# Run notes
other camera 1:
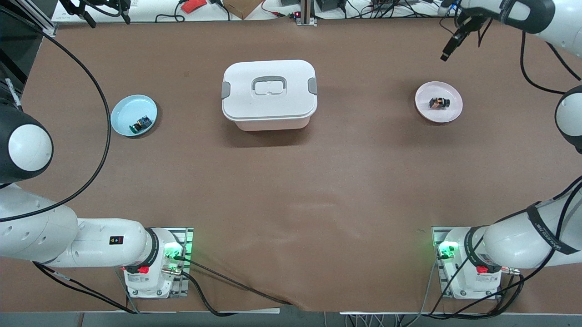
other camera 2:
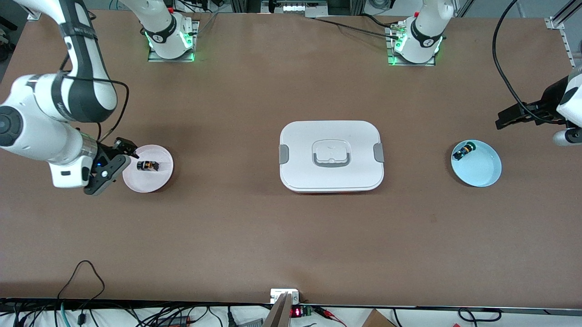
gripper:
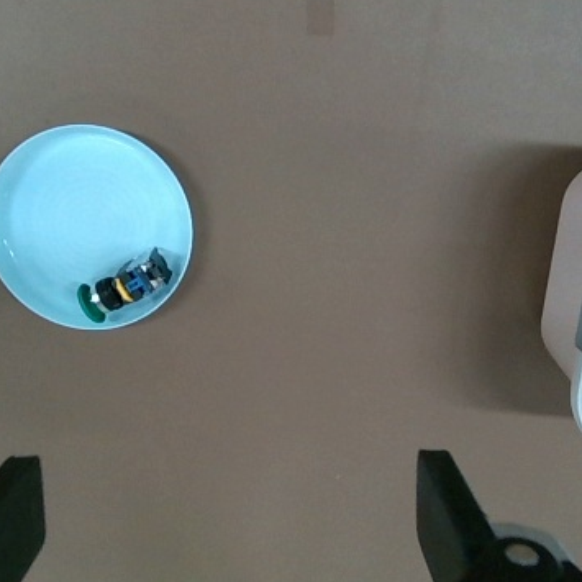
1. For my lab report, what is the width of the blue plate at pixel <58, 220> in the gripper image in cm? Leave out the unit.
18.6
